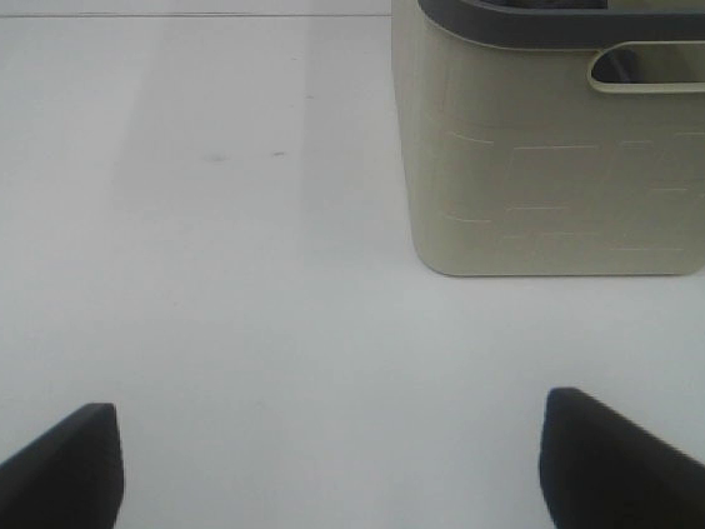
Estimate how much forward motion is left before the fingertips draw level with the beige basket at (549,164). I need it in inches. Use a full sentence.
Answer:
Counting only the direction the gripper points, the beige basket at (549,164) is ahead of the jaw tips by 9.8 inches.
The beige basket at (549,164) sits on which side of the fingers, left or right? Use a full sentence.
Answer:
Relative to the gripper, the beige basket at (549,164) is on the right.
